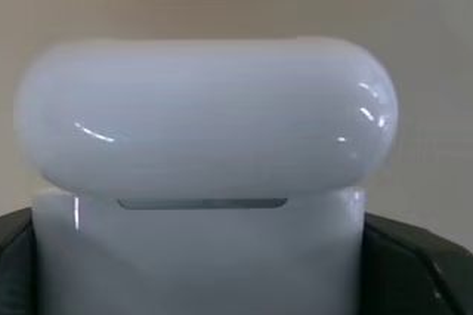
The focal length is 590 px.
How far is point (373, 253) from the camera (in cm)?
8.2
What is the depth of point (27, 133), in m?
0.077
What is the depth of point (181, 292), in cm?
8.4
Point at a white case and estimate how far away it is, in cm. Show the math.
Position in the image: (201, 216)
Edge pixels: (33, 211), (364, 207)
Size in the image = sqrt((364 - 33)^2 + (211 - 207)^2) = 331 px
Physical size: about 4.8 cm
Distance = focal length * physical size / size in the image = 590 * 4.8 / 331 = 8.6 cm
